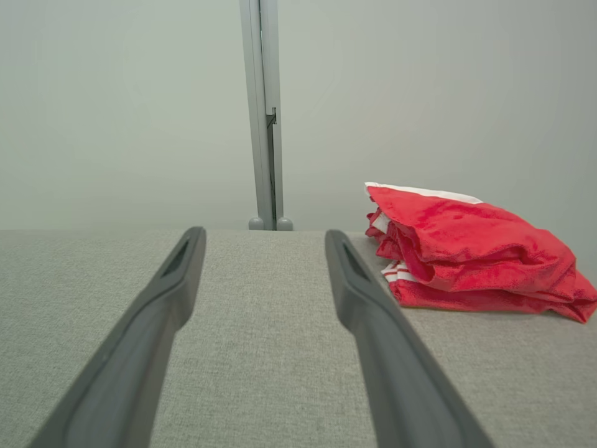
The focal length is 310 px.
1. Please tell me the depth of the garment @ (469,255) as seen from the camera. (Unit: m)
Roughly 0.279 m from the viewpoint.
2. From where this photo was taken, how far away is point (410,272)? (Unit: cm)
31.2 cm, roughly.
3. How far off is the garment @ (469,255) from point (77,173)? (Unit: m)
They're about 0.857 m apart.
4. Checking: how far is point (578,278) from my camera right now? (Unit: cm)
I'd say 29.8 cm.
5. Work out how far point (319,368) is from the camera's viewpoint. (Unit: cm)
Roughly 23.9 cm.
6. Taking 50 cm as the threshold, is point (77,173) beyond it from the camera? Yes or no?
Yes
